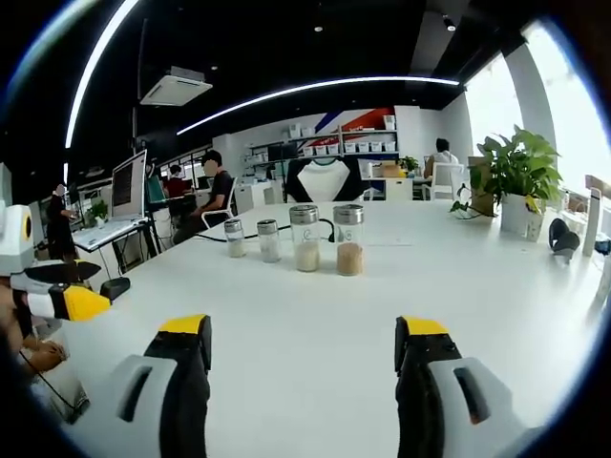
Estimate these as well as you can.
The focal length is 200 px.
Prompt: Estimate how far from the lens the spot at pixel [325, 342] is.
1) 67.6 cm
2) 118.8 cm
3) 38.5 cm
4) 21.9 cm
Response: 4

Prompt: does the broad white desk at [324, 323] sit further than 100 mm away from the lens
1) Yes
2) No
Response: 1

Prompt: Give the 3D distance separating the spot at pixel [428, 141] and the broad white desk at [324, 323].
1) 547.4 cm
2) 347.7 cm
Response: 1

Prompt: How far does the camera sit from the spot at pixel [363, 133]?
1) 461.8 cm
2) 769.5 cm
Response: 1

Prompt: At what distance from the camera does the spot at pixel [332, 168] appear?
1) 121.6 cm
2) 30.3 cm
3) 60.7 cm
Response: 1

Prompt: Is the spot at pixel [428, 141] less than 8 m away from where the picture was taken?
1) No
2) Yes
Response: 2

